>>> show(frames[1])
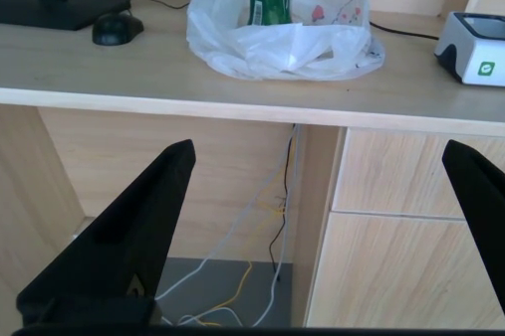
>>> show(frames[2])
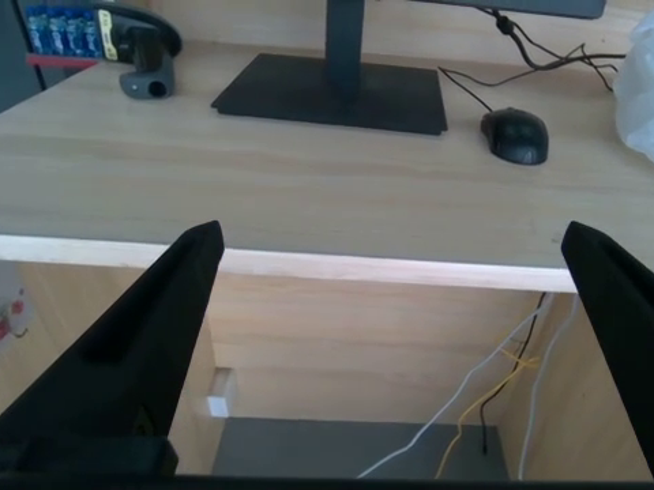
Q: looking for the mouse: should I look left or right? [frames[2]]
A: right
